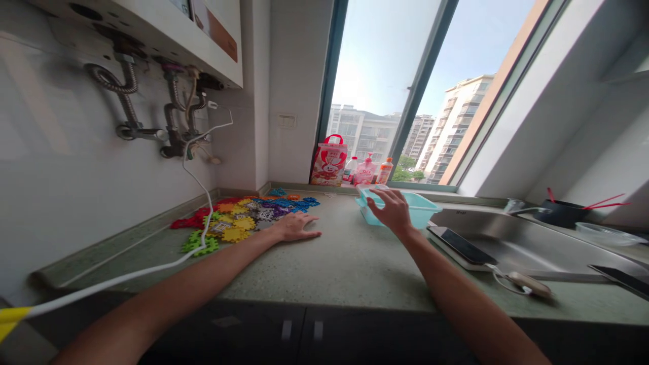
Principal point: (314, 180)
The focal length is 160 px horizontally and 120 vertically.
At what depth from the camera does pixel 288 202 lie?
66.1 centimetres

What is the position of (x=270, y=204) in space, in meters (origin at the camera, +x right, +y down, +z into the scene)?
(-0.168, 0.123, 0.597)

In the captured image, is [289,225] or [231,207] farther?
[231,207]

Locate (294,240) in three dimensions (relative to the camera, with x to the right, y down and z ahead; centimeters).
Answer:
(-5.4, 21.9, 43.2)

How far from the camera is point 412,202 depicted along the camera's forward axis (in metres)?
0.623

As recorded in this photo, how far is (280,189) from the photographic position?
2.547ft

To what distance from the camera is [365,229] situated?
0.524m

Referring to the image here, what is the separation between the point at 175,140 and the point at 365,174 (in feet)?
2.565

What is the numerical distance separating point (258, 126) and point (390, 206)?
57.5 cm

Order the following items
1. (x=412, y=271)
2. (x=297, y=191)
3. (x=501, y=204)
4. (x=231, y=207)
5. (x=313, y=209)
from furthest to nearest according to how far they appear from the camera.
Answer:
1. (x=501, y=204)
2. (x=297, y=191)
3. (x=313, y=209)
4. (x=231, y=207)
5. (x=412, y=271)

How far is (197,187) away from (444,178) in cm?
143.7

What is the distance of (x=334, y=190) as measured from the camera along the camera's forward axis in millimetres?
831

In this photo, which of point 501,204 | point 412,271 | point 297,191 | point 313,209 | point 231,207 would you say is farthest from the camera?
point 501,204

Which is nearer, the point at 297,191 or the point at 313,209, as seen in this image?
the point at 313,209

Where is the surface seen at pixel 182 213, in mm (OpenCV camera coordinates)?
(-433, 143, 515)

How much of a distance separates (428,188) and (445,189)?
96 millimetres

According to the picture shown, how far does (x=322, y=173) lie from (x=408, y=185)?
649mm

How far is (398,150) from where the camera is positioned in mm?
869

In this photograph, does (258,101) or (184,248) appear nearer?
(184,248)

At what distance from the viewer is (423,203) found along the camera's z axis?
57.6cm

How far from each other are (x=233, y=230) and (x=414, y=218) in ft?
2.028

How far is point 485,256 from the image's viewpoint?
381 mm

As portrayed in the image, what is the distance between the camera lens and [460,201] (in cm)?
92.7
